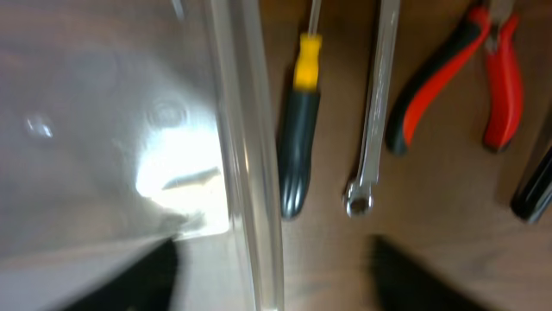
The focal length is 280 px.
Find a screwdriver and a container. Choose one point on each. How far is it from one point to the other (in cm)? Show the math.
Screwdriver: pixel (304, 96), depth: about 13.7 cm
Container: pixel (139, 150), depth: about 14.9 cm
Offset in the image plane: about 9.1 cm
Depth offset = 14.9 - 13.7 = 1.2 cm
Straight-line distance = sqrt(offset in the image plane^2 + depth offset^2) = sqrt(9.1^2 + 1.2^2) = 9.2 cm
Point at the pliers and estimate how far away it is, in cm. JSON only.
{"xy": [487, 26], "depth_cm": 14.0}
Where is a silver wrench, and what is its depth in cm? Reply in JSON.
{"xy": [357, 197], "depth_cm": 18.0}
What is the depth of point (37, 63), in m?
0.125
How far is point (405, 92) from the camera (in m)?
0.156
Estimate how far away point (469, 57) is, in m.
0.145
